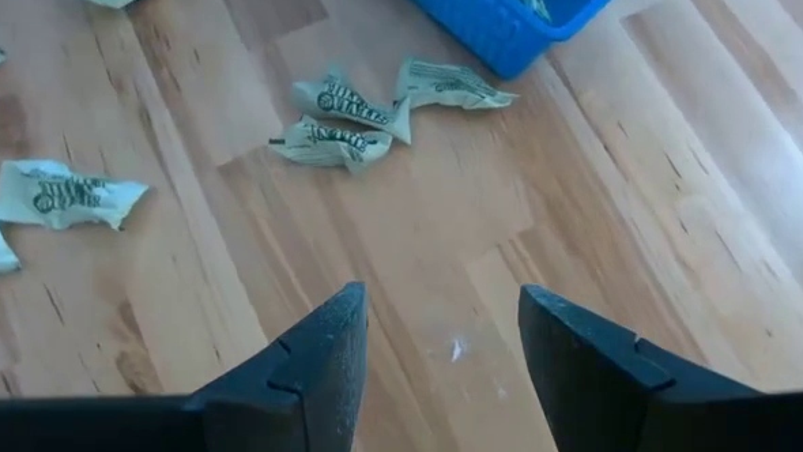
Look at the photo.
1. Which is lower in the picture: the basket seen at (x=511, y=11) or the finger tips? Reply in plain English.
The finger tips are lower in the picture.
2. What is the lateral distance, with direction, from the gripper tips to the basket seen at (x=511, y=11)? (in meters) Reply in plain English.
The TCP must translate sideways to align with the basket seen at (x=511, y=11), by 0.031 m to the right.
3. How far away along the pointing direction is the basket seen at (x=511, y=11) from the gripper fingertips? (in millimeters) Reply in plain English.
The remaining forward travel before the fingers are even with the basket seen at (x=511, y=11) is 102 mm.
